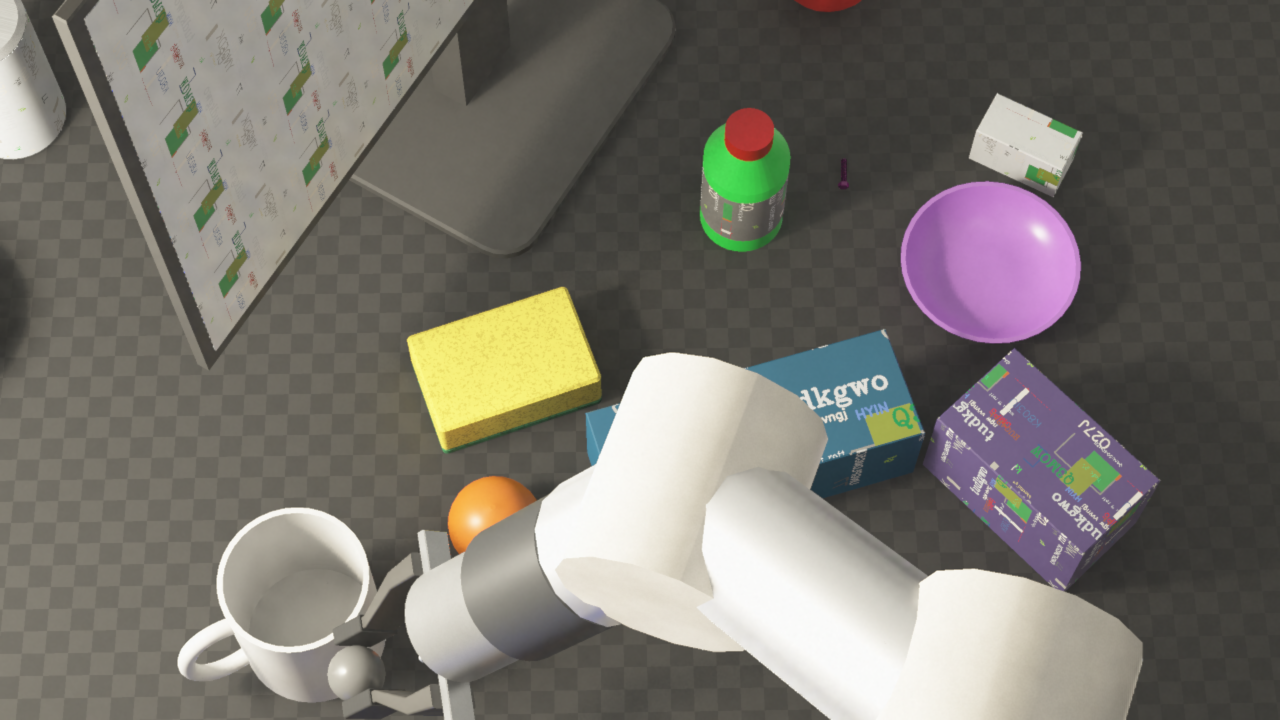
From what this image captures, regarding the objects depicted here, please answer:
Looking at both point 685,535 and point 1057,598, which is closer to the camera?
point 1057,598

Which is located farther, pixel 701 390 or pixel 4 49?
pixel 4 49

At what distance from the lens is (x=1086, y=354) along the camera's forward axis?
1.50 m

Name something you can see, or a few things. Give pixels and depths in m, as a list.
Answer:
- sponge (505, 369): 1.447 m
- bottle (744, 181): 1.447 m

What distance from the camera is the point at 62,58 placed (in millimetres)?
1580

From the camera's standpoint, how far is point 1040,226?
1.52 meters

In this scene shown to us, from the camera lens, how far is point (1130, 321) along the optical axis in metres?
1.51

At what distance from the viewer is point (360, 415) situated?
1477 millimetres

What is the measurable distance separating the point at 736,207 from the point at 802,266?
3.01 inches

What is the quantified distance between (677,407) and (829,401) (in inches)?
14.46

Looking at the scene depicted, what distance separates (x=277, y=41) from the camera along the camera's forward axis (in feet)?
3.97

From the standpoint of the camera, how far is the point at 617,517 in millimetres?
1039

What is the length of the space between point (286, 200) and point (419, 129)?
0.24 metres

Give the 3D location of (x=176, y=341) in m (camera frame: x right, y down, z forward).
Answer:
(-0.295, -0.012, 1.497)

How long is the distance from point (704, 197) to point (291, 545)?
1.122 feet

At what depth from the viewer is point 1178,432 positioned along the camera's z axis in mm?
1475

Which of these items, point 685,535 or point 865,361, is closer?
point 685,535

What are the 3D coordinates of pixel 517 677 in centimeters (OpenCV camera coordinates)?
(-7.3, 19.0, 141.0)
